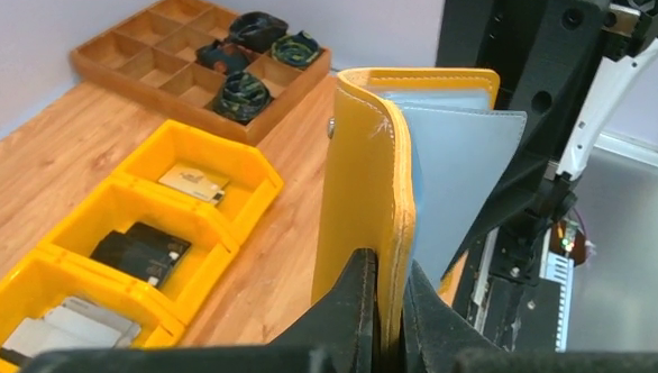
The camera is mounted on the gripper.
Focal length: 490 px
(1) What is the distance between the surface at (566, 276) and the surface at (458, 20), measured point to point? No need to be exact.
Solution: The vector from the surface at (566, 276) to the surface at (458, 20) has a length of 576mm.
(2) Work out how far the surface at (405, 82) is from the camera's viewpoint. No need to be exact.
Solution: In this image, the depth of the surface at (405, 82) is roughly 157mm.
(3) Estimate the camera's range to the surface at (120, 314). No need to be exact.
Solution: Judging by eye, the surface at (120, 314) is 581mm from the camera.
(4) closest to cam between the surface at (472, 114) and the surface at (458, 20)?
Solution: Checking the surface at (472, 114) against the surface at (458, 20), the one with less depth is the surface at (472, 114).
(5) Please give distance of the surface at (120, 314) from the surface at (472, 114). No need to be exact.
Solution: A straight line from the surface at (120, 314) to the surface at (472, 114) would be 532mm long.
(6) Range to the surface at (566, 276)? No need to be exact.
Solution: In this image, the depth of the surface at (566, 276) is roughly 653mm.
